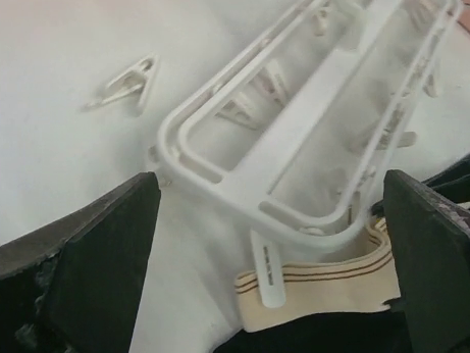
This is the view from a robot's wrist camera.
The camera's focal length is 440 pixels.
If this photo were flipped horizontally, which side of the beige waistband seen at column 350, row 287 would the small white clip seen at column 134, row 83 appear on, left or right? Right
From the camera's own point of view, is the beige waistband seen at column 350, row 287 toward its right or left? Right
